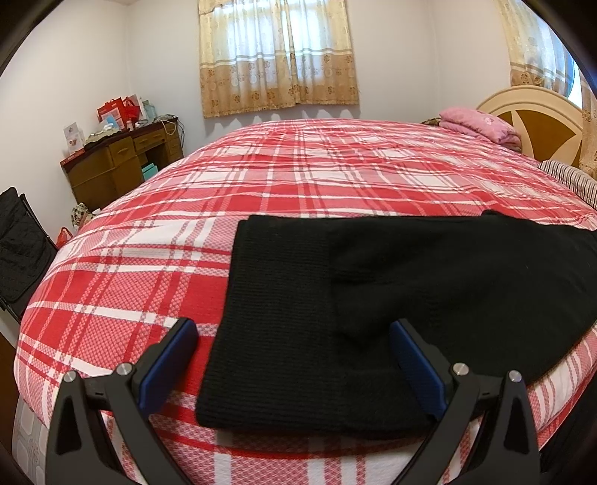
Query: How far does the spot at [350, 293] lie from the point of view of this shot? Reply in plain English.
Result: 11.1 cm or so.
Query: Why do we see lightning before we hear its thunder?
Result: Light travels much faster than sound.
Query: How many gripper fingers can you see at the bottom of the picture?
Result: Two fingers
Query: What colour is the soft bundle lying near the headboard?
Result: The bundle near the headboard is pink.
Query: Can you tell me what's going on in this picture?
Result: A gripper is positioned in front of a black garment lying on a bed with a red and white plaid cover, with a wooden desk and curtained windows in the background.
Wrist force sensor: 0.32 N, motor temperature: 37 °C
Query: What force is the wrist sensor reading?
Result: 0.32 N
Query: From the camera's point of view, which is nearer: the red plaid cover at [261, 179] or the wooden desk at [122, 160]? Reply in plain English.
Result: The red plaid cover is closer.
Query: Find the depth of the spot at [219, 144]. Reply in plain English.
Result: Looks like 52.2 cm.
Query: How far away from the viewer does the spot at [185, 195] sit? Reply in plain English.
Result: About 23.4 cm.
